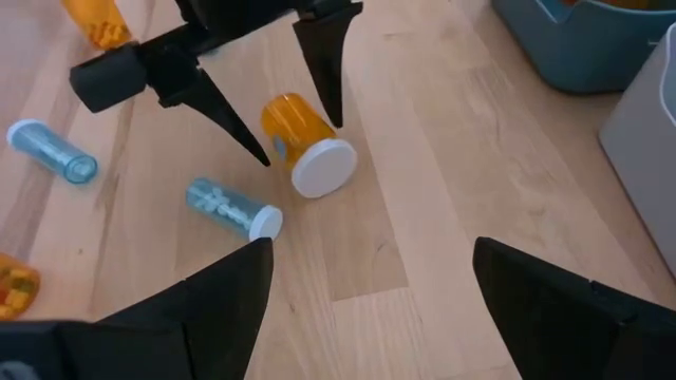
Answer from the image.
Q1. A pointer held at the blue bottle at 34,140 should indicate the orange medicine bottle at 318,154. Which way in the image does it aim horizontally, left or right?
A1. Right.

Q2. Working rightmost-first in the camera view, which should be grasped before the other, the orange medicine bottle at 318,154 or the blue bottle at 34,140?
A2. The orange medicine bottle.

